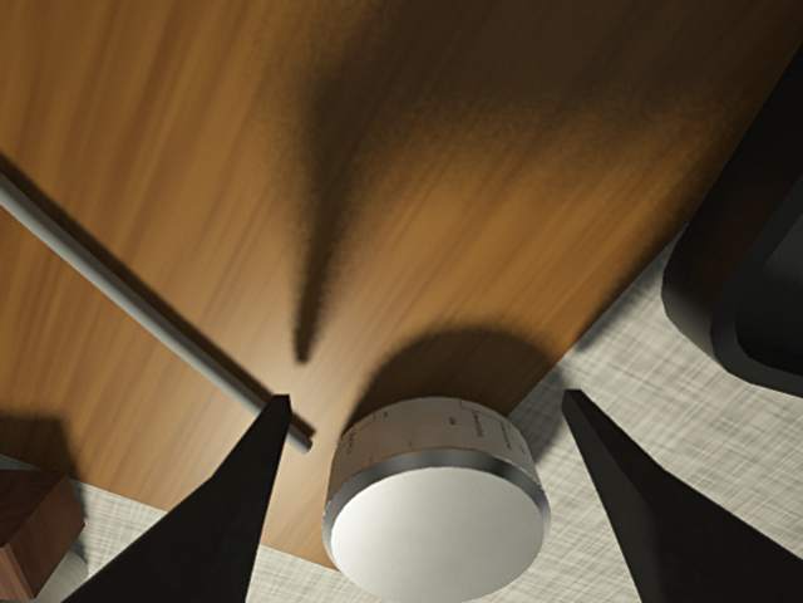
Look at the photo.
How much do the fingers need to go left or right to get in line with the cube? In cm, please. Left by 15.0 centimeters
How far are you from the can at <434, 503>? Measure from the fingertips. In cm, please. 3.4 centimeters
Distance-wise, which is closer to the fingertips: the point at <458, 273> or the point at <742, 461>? The point at <458, 273>
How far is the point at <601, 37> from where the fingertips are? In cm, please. 12.3 centimeters
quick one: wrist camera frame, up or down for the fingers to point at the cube Down
